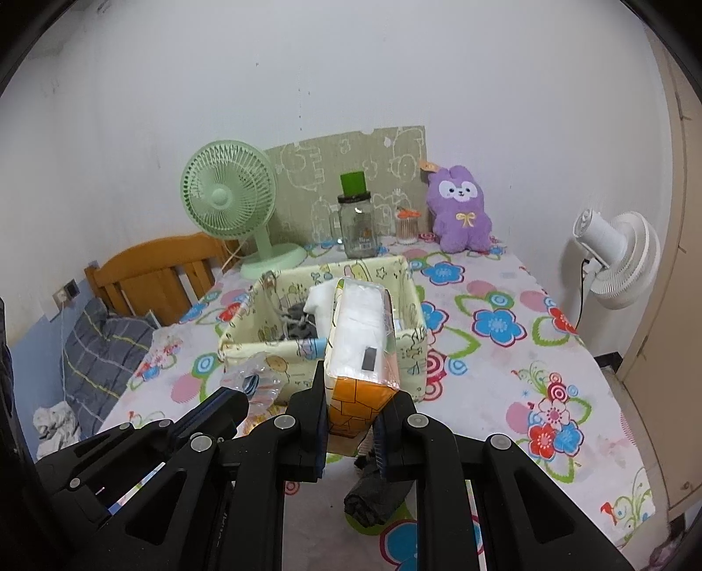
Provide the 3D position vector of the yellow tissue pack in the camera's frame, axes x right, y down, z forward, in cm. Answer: (0.4, 2.2, 7.9)
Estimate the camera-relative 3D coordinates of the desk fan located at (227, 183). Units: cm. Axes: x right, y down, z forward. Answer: (-22.8, -22.2, 43.9)
